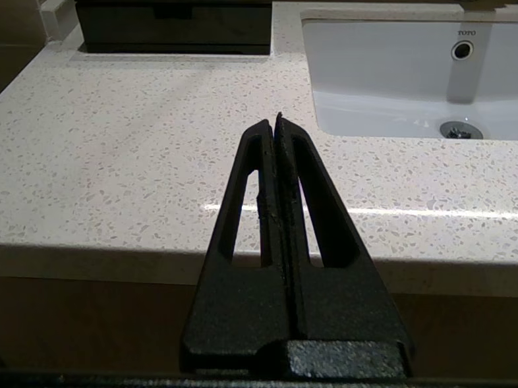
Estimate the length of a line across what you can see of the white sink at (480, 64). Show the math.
Physical span ~ 15.6 cm
Edges: (479, 130), (482, 23)
Apparent span = sqrt((482 - 479)**2 + (130 - 23)**2) = 107 px
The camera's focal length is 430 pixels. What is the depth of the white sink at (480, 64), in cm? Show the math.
Distance = focal length * physical span / apparent span = 430 * 15.6 / 107 = 62.7 cm
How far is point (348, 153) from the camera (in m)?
0.357
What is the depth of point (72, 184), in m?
0.334
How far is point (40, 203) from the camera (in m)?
0.319
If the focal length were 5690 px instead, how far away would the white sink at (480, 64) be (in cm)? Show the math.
Distance = focal length * physical span / apparent span = 5690 * 15.6 / 107 = 829.6 cm
